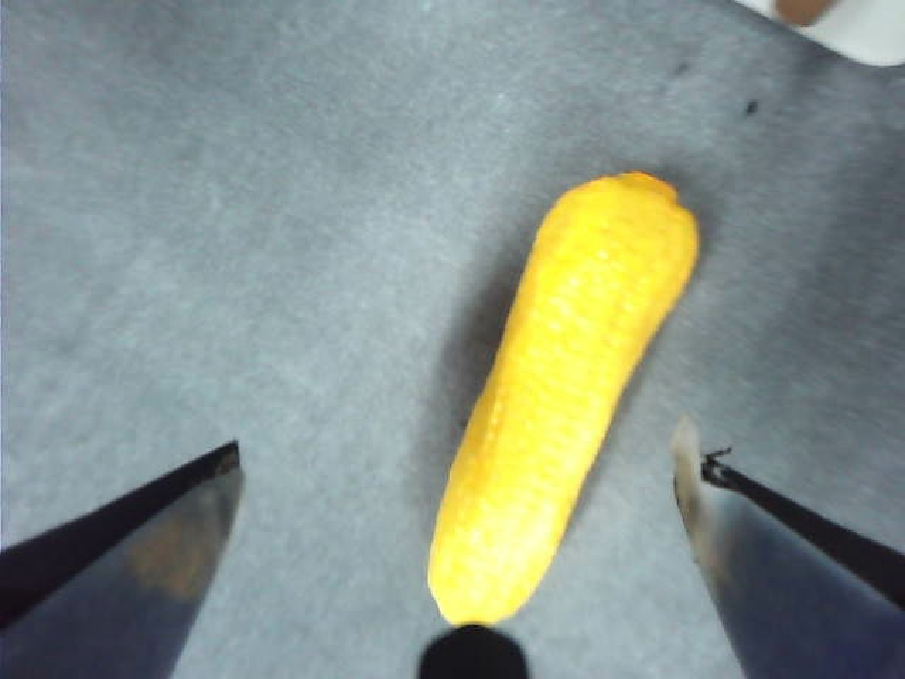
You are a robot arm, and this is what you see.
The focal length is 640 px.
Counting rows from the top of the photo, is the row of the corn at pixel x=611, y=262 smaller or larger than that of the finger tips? smaller
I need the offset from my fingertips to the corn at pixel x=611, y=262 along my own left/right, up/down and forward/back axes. 38 mm right, 32 mm up and 42 mm forward
